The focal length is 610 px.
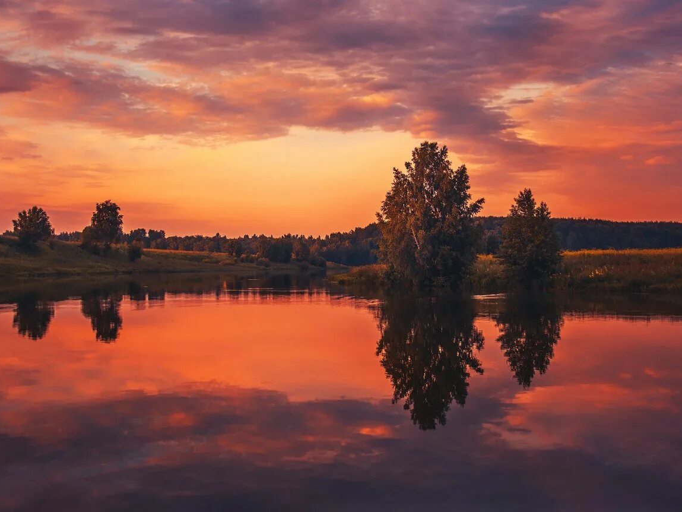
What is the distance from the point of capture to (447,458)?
1138cm

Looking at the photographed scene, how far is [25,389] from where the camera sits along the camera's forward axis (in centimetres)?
1778

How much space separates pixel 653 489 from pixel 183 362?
16.6 m

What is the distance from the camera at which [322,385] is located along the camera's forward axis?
18214 mm

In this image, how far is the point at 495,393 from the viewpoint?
55.2 feet

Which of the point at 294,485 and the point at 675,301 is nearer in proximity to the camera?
the point at 294,485

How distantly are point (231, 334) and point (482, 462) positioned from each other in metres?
20.6

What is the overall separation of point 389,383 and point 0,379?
12224 millimetres

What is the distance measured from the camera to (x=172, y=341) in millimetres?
27972

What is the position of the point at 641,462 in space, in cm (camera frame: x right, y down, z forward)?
(553, 379, 1110)

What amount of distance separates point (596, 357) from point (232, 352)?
1405cm

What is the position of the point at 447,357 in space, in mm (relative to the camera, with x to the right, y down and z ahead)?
(3967, 3777, 22641)

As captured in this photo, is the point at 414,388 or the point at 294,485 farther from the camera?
the point at 414,388

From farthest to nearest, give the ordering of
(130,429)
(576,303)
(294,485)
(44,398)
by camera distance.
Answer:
(576,303) → (44,398) → (130,429) → (294,485)

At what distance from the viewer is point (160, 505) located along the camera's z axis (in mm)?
9500

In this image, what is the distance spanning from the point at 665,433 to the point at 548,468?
381 cm

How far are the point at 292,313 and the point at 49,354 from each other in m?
20.0

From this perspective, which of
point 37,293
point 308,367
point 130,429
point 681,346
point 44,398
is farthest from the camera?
point 37,293

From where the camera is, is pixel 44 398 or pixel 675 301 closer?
pixel 44 398

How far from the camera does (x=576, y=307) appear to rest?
144 ft

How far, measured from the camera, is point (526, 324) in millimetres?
33898

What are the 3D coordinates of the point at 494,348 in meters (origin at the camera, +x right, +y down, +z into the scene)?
(6.34, 3.80, 24.98)

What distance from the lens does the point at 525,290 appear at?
65809 mm
